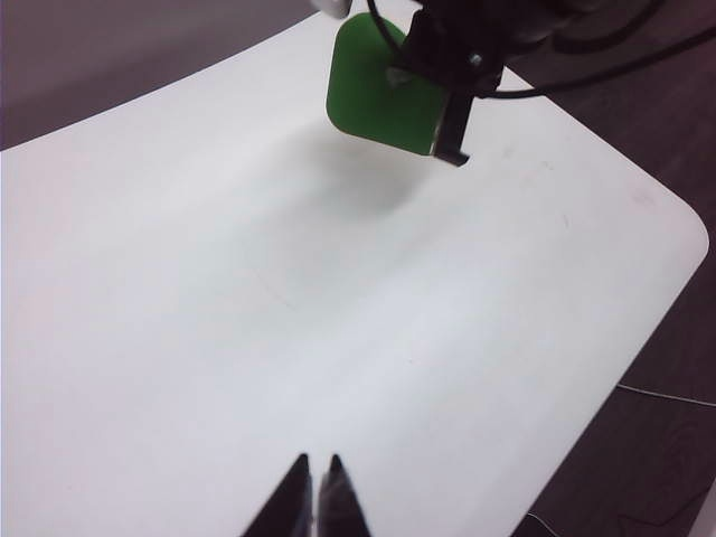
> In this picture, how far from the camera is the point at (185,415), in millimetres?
306
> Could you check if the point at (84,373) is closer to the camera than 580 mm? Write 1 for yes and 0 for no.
1
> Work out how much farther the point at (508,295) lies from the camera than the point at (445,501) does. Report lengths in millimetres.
89
